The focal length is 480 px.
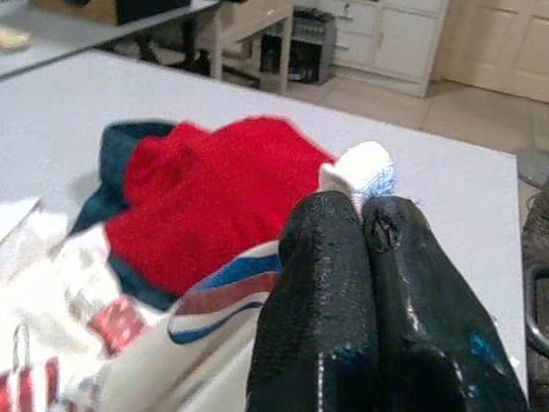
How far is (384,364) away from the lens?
60mm

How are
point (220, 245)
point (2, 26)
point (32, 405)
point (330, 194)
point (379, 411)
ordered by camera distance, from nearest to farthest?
point (379, 411)
point (330, 194)
point (32, 405)
point (220, 245)
point (2, 26)

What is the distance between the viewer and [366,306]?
6.3cm

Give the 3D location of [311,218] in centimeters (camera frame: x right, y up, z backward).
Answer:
(0.6, -0.2, -8.1)

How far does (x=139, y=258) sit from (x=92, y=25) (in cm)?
72.6

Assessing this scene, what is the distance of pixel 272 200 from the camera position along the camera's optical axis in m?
0.34

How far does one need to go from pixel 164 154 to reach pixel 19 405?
8.05 inches

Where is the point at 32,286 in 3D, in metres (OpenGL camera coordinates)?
(-0.149, -0.050, -0.312)

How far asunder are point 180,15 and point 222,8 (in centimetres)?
17.6

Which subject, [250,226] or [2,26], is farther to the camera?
[2,26]

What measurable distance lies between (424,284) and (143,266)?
11.53 inches

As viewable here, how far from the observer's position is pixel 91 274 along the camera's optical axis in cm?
31.8

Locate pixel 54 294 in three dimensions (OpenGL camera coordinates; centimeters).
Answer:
(-13.1, -5.3, -30.1)

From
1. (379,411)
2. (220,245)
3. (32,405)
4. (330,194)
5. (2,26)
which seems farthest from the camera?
(2,26)

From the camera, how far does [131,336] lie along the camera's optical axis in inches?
11.02

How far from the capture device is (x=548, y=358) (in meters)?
0.74

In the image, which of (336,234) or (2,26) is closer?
(336,234)

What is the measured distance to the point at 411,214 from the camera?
81 millimetres

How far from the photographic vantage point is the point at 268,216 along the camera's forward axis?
0.34 metres

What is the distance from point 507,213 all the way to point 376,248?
505mm

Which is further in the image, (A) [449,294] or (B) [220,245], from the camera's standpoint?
(B) [220,245]

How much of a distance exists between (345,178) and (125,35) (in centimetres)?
89.6

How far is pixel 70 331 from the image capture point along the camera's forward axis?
28.0cm
